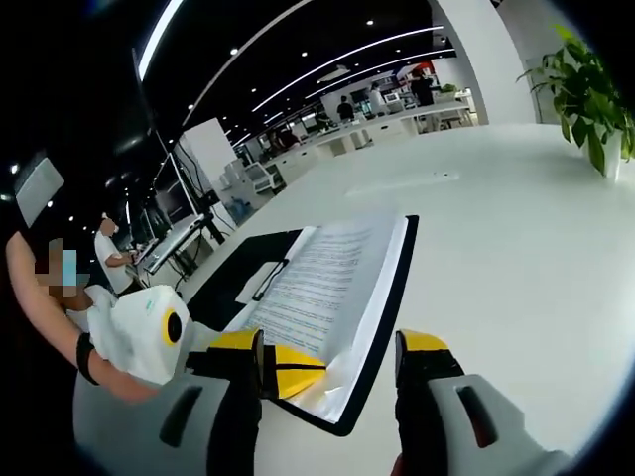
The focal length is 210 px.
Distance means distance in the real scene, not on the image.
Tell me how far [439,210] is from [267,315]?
30.6cm

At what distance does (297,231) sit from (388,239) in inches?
9.45

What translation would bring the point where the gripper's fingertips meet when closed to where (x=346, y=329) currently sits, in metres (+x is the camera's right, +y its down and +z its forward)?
(0.017, 0.025, 0.072)

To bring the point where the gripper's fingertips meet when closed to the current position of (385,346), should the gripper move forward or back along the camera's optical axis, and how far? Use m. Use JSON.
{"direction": "forward", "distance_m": 0.047}

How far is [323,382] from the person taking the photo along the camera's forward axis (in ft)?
0.511

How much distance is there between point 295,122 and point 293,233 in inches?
217.83

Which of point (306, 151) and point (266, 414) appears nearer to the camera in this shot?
point (266, 414)

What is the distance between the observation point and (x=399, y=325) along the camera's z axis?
0.184 metres

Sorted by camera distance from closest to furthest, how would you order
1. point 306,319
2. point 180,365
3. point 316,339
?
point 180,365
point 316,339
point 306,319

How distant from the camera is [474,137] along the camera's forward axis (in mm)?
535

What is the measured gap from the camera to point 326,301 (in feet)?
0.794

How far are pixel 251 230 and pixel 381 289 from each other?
1.731 ft

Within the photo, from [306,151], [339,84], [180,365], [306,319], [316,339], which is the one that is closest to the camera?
[180,365]

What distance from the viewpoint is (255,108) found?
14.923 feet

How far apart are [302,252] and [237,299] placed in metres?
0.149

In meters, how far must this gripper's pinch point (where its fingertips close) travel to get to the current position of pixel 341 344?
0.069

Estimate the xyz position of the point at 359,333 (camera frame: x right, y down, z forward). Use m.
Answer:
(0.032, 0.087, 0.187)

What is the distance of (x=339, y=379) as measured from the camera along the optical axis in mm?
153

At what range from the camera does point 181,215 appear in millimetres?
647

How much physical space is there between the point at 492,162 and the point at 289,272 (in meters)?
0.512

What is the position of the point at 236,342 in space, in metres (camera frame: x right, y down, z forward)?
(-0.043, 0.048, 0.086)

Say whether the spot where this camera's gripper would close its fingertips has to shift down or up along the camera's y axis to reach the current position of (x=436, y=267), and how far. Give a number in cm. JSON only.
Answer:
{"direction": "up", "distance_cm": 3.4}

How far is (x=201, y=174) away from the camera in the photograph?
3.669 metres

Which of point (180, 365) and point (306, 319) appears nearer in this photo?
point (180, 365)

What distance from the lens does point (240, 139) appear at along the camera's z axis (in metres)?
4.781

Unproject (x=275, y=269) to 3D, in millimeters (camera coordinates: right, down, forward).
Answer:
(-90, 46, 364)

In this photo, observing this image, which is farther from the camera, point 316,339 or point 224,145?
point 224,145
